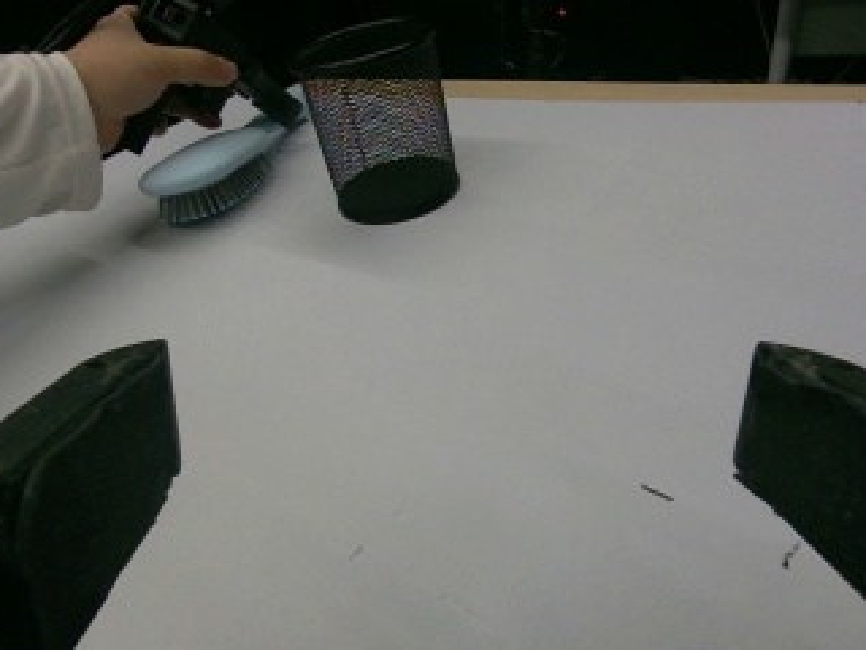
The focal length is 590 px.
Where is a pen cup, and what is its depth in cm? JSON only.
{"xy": [366, 71], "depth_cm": 30.8}
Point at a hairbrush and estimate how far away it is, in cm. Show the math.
Position in the image: (209, 177)
Edges: (214, 133), (246, 198)
Size in pixels = √((246 - 214)² + (198 - 133)²) = 72 px
Real size ≈ 5.2 cm
Depth = focal length · real size / size in pixels = 590 · 5.2 / 72 = 42.6 cm
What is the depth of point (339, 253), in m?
0.35
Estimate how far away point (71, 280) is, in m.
0.40
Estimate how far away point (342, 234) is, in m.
0.37
